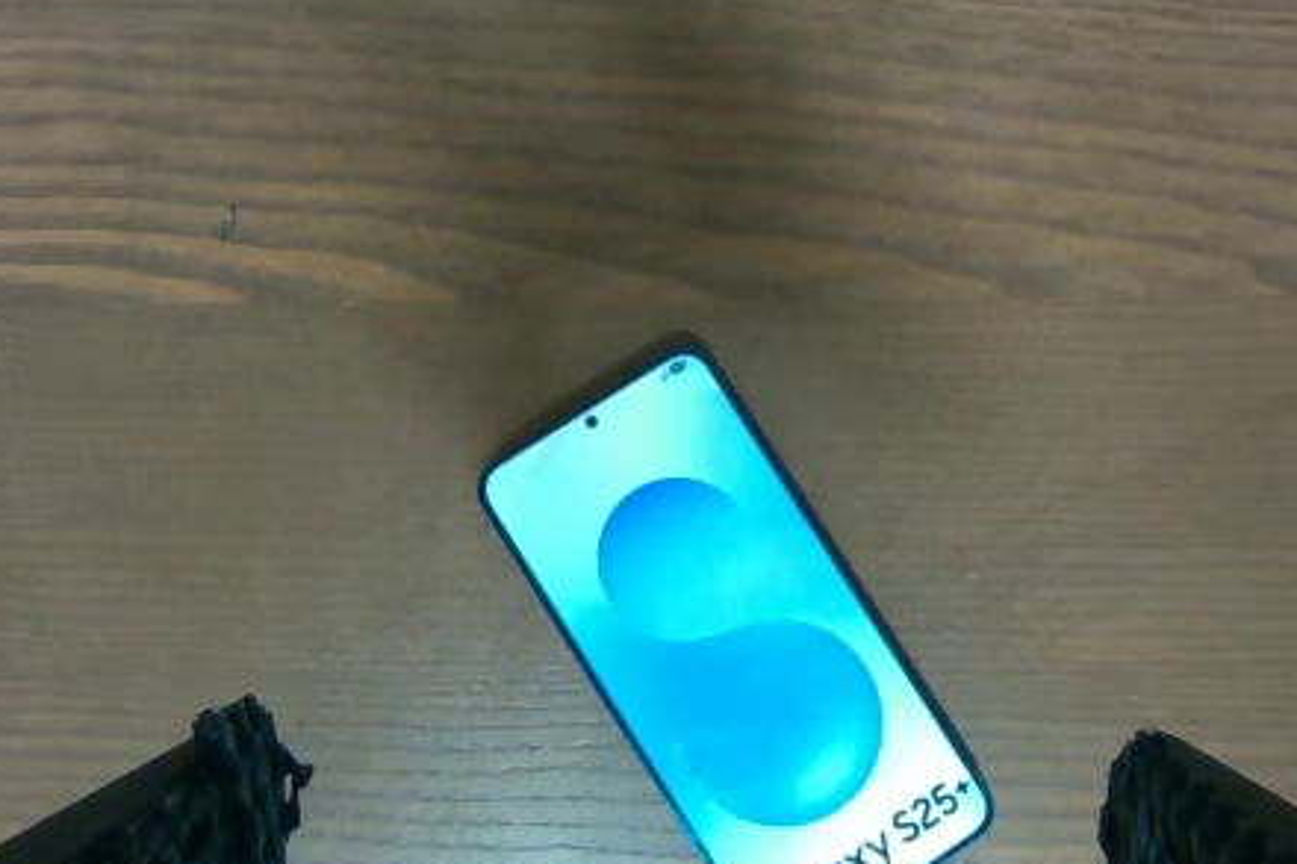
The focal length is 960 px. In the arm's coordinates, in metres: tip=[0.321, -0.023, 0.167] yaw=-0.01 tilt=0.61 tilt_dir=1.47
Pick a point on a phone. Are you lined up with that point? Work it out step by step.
Phone: pixel (759, 685)
Going straight down, the gripper lands at: (652, 663)
Error right in the image ≈ 0.029 m
Error up in the image ≈ -0.005 m
Image right, in the arm's axes = (cos(yaw), sin(yaw)) = (cos(-0.01), sin(-0.01)) = (1.000, -0.010)
Image up, in the arm's axes = (-sin(yaw), cos(yaw)) = (0.010, 1.000)
Move = error right × image right + error up × image up = 0.029 × (1.000, -0.010) + (-0.005) × (0.010, 1.000) = (0.029, -0.005) m
New position = tip + move = (0.321, -0.023) + (0.029, -0.005) = (0.350, -0.028) m
Distance to move = √(0.029² + (-0.005)²) = 0.029 m
Lined up (within 0.02 m)? 0.029 ≥ 0.02, so no
